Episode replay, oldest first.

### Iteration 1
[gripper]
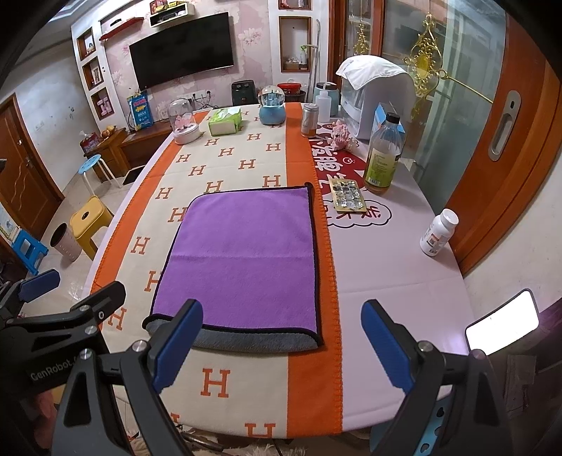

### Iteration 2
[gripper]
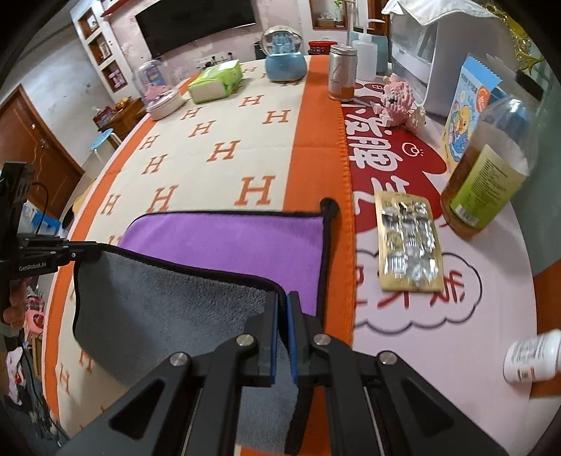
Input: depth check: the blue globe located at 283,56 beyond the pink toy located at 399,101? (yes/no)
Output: yes
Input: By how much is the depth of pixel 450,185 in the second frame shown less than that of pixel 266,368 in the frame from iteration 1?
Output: 94 millimetres
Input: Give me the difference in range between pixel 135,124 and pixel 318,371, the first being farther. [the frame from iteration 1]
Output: 1512 millimetres
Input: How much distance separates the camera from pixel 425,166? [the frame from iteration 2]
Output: 242 millimetres
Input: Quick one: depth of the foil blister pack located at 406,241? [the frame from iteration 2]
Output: 190 millimetres
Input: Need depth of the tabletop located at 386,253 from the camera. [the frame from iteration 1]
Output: 386 millimetres
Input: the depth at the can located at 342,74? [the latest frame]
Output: 285 millimetres
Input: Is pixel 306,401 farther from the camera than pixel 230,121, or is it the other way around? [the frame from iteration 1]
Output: pixel 230,121
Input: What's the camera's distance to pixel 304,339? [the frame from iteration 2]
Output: 80 millimetres
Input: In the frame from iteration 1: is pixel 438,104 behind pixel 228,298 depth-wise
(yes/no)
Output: yes
